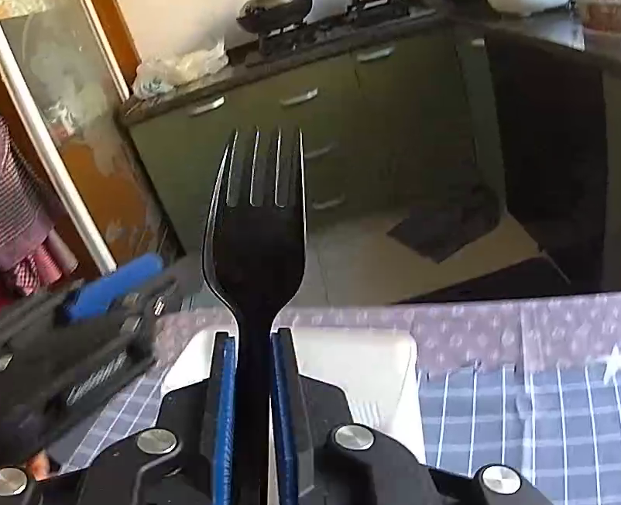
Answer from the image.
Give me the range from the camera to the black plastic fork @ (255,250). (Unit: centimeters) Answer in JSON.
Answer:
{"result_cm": 13.8}
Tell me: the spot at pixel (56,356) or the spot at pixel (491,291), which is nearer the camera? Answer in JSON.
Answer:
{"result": "spot at pixel (56,356)"}
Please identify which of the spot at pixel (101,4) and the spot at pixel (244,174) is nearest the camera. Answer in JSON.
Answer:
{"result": "spot at pixel (244,174)"}
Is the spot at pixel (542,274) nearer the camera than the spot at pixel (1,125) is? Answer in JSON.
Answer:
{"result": false}
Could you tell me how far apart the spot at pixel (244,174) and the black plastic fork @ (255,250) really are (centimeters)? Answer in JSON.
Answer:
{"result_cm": 2.6}
